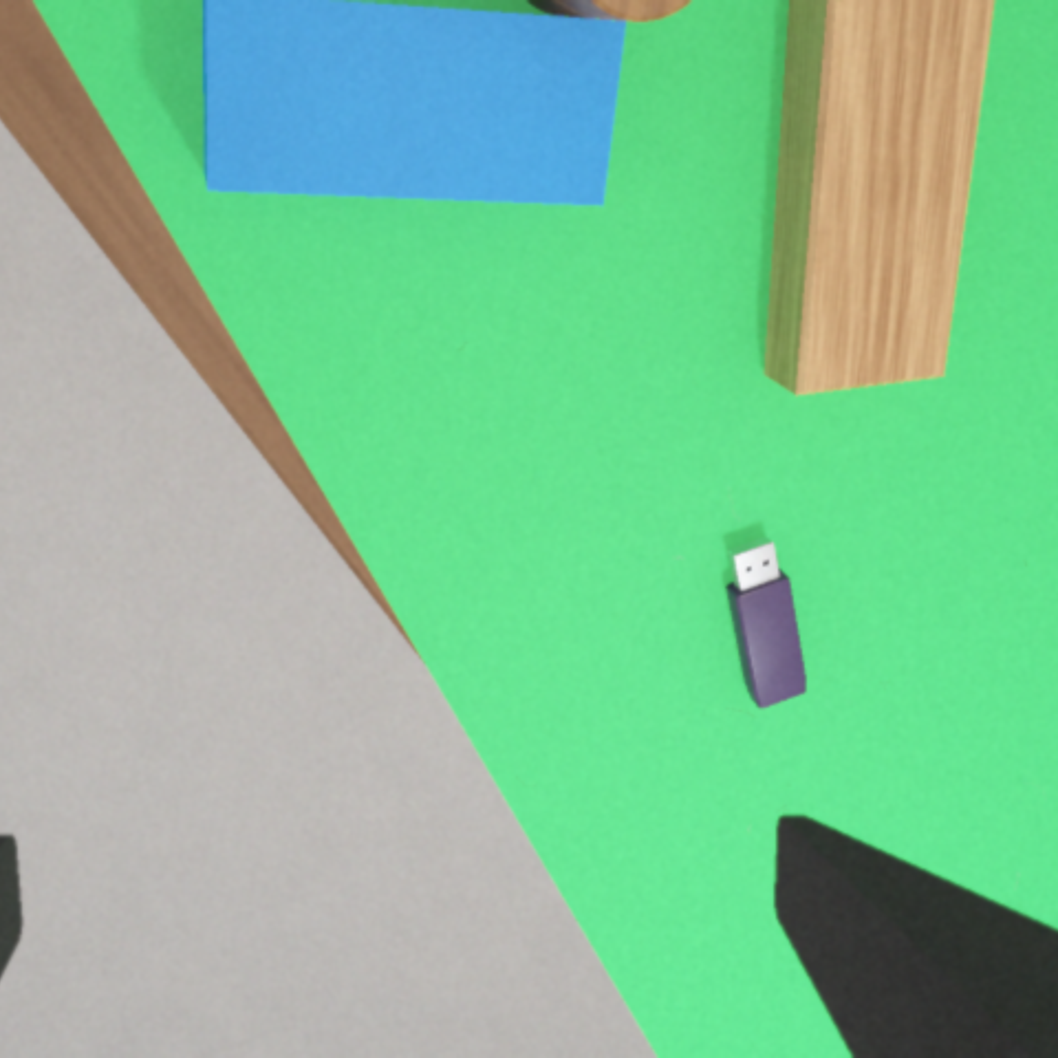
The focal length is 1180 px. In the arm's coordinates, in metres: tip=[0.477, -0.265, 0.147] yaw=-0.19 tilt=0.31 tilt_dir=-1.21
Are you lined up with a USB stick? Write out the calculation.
USB stick: pixel (765, 624)
Going straight down, the gripper lands at: (289, 451)
Gap right in the picture ≈ 0.134 m
Gap up in the picture ≈ -0.061 m
Picture right, in the arm's axes = (cos(yaw), sin(yaw)) = (cos(-0.19), sin(-0.19)) = (0.982, -0.189)
Picture up, in the arm's axes = (-sin(yaw), cos(yaw)) = (0.189, 0.982)
Move = gap right × picture right + gap up × picture up = 0.134 × (0.982, -0.189) + (-0.061) × (0.189, 0.982) = (0.120, -0.085) m
Goal = tip + move = (0.477, -0.265) + (0.120, -0.085) = (0.597, -0.350) m
Length of the move = √(0.120² + (-0.085)²) = 0.147 m
Lined up (within 0.02 m)? 0.147 ≥ 0.02, so no
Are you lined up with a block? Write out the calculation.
Block: pixel (406, 102)
Going straight down, the gripper lands at: (289, 451)
Gap right in the picture ≈ 0.027 m
Gap up in the picture ≈ 0.086 m
Picture right, in the arm's axes = (cos(yaw), sin(yaw)) = (cos(-0.19), sin(-0.19)) = (0.982, -0.189)
Picture up, in the arm's axes = (-sin(yaw), cos(yaw)) = (0.189, 0.982)
Move = gap right × picture right + gap up × picture up = 0.027 × (0.982, -0.189) + 0.086 × (0.189, 0.982) = (0.043, 0.079) m
Goal = tip + move = (0.477, -0.265) + (0.043, 0.079) = (0.520, -0.186) m
Length of the move = √(0.043² + 0.079²) = 0.090 m
Lined up (within 0.02 m)? 0.090 ≥ 0.02, so no
